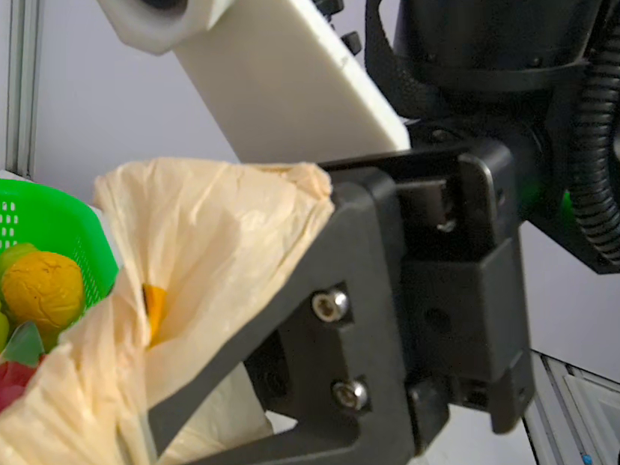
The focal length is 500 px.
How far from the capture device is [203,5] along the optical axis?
0.11 metres

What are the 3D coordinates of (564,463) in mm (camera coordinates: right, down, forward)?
(239, 216, 564)

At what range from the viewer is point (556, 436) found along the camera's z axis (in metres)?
0.60

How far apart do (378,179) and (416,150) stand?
14 mm

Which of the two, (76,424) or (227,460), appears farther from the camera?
(227,460)

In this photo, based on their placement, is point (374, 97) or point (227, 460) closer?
point (227, 460)

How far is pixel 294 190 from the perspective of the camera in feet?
0.35

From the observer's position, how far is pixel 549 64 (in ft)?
0.51

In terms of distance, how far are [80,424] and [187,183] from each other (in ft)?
0.15

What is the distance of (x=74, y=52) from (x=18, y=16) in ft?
0.27

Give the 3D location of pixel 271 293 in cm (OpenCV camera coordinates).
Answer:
(-0.8, 1.1, 9.8)

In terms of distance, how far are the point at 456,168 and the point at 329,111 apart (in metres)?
0.03

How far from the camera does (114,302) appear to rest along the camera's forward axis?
3.51 inches

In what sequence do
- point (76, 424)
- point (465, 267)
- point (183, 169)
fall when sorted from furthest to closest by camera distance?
point (465, 267) > point (183, 169) > point (76, 424)

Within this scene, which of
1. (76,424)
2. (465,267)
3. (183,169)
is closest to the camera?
(76,424)

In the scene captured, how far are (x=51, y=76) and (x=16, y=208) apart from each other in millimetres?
306

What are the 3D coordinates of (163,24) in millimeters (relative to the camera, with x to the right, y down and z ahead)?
(-33, -43, 113)

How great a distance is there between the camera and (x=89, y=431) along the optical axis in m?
0.08

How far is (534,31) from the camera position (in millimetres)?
150

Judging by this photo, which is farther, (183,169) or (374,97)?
(374,97)

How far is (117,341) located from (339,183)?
5.8cm

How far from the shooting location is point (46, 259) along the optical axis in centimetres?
36.8

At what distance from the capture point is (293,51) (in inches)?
4.78
